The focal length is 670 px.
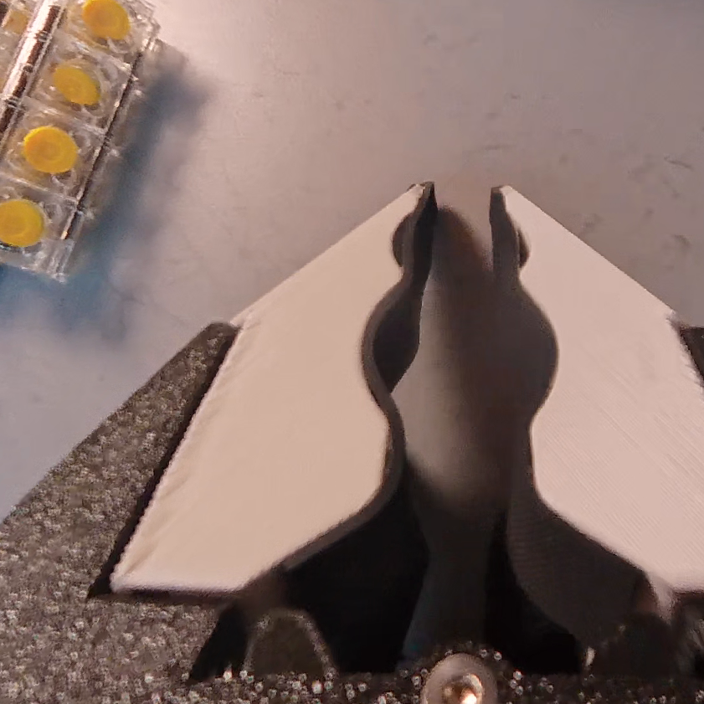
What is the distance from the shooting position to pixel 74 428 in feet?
0.531

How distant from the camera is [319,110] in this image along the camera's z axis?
16.1cm

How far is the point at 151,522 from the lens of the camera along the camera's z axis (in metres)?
0.077

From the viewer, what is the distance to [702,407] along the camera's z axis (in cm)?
7.8

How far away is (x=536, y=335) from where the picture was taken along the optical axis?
0.097 meters

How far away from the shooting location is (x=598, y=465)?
0.244 feet

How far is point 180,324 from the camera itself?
0.161 meters

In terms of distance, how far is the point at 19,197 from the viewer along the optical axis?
5.89 inches

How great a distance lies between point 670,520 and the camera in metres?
0.068
